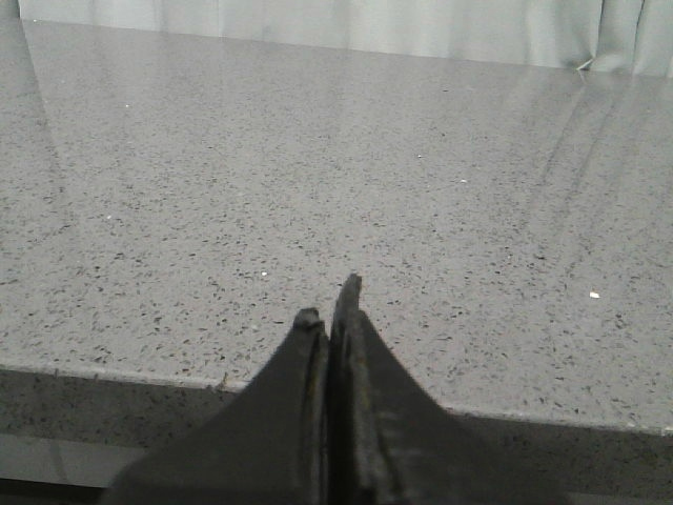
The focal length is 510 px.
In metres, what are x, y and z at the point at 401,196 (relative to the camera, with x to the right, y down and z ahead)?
(0.042, -0.022, 0.337)

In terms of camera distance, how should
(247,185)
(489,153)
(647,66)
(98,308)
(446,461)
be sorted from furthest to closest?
(647,66) → (489,153) → (247,185) → (98,308) → (446,461)

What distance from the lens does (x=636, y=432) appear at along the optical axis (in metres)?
0.184

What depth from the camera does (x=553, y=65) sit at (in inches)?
29.34

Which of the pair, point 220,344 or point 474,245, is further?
point 474,245

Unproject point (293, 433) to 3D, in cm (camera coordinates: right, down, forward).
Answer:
(-0.6, 2.7, 6.8)

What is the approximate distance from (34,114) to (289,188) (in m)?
0.241

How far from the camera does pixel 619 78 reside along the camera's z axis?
0.711 meters

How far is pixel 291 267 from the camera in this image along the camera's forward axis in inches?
10.06

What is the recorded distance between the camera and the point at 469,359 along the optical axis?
20.8cm

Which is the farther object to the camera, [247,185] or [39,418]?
[247,185]

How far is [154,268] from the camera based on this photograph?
24.6 cm

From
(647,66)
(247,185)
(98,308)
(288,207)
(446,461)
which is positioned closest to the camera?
(446,461)

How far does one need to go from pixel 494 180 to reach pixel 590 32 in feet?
1.565

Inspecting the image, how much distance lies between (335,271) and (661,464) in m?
0.151

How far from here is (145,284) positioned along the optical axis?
0.772 ft

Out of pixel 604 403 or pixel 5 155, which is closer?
pixel 604 403

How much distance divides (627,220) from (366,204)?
0.543ft

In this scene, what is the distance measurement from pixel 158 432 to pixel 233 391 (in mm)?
37

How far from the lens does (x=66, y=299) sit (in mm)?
223

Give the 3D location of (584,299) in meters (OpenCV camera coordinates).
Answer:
(0.119, 0.034, 0.250)

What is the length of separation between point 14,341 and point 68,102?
318mm

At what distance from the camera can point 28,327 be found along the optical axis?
0.678 feet
